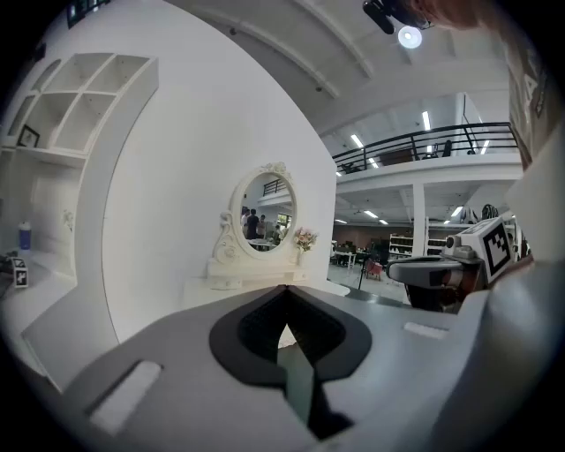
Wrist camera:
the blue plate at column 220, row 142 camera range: can't see any blue plate
the spot at pixel column 327, row 118 range from camera: 3.62 m
table pixel: column 232, row 284
